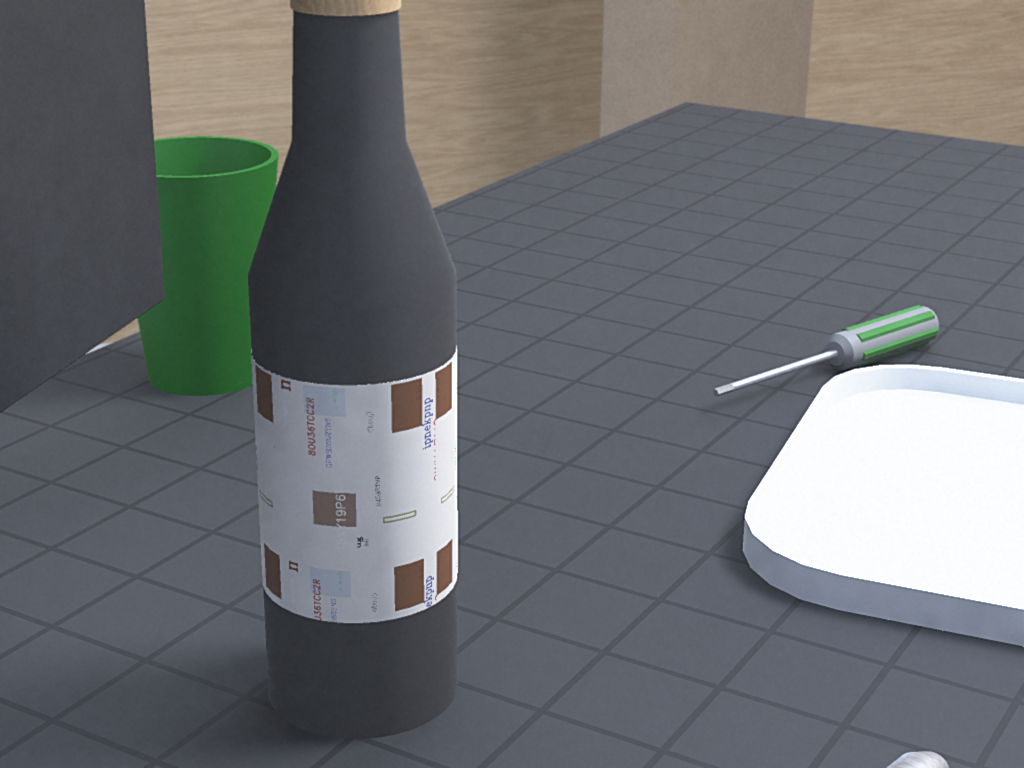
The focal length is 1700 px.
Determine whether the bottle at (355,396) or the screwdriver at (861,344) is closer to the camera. the bottle
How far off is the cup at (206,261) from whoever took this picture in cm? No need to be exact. 74 centimetres
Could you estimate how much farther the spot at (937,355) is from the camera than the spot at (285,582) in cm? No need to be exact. 32 centimetres
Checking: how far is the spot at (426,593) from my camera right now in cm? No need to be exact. 51 centimetres
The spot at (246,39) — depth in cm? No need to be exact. 298 centimetres
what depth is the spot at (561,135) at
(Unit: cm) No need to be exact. 335 centimetres
